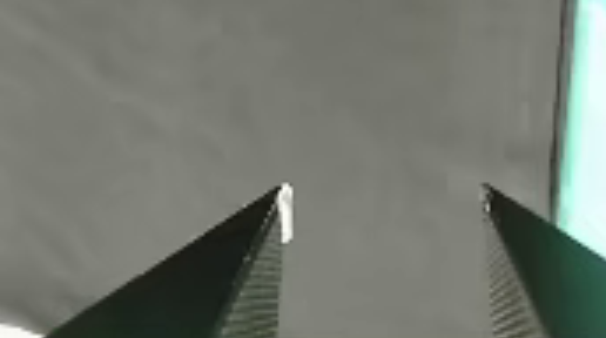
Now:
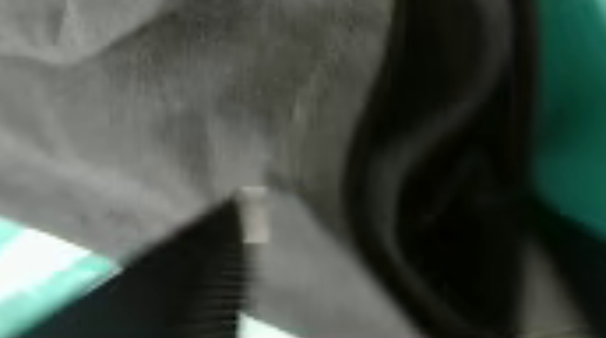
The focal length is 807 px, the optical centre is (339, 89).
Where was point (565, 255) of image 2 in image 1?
on the gripper
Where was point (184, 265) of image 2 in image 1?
on the gripper
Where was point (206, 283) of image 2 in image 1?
on the gripper
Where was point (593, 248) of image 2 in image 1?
on the gripper
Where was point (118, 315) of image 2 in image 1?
on the gripper
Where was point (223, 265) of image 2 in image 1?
on the gripper
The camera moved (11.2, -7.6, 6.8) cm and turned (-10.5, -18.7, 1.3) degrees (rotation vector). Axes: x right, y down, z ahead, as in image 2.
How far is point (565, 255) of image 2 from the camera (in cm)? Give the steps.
In image 1: it moves with the camera, so can't triangulate
Depth: about 13.4 cm
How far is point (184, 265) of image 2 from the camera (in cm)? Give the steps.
In image 1: it moves with the camera, so can't triangulate
Depth: about 12.6 cm
